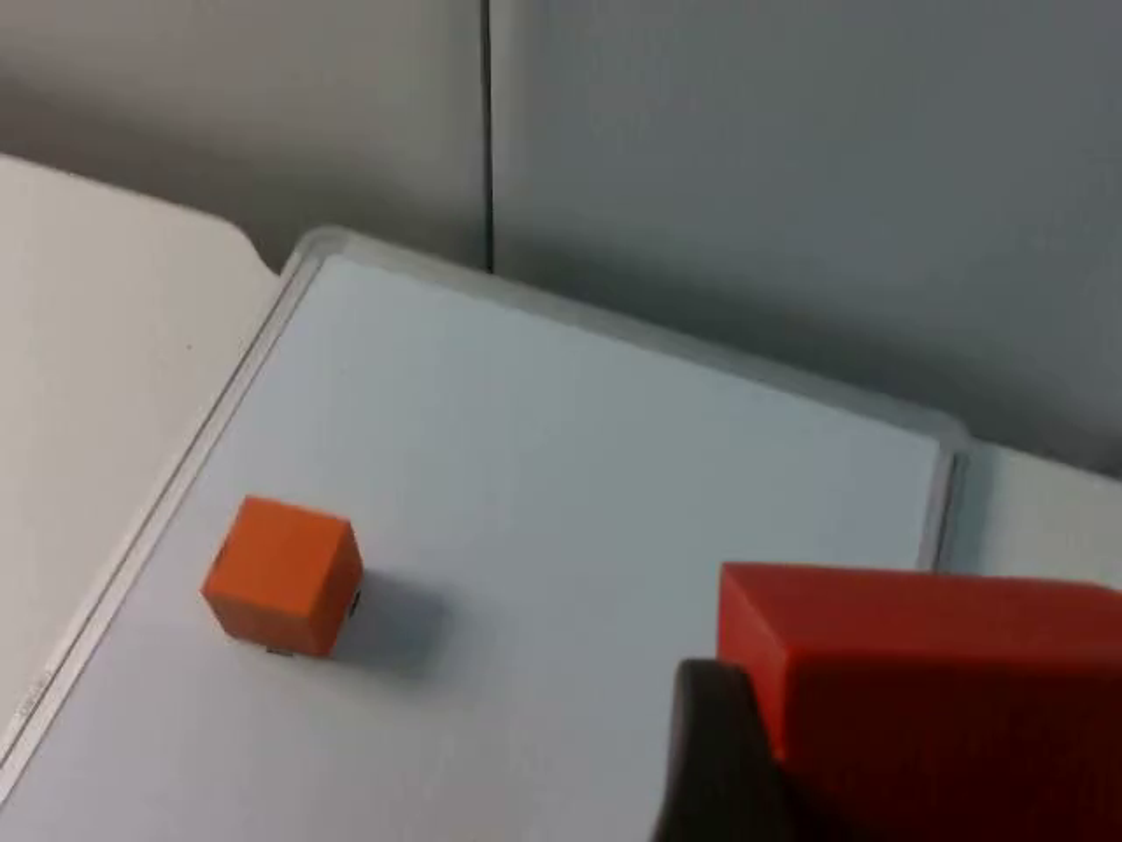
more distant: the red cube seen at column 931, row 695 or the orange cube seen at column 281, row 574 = orange cube
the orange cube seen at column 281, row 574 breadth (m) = 0.071
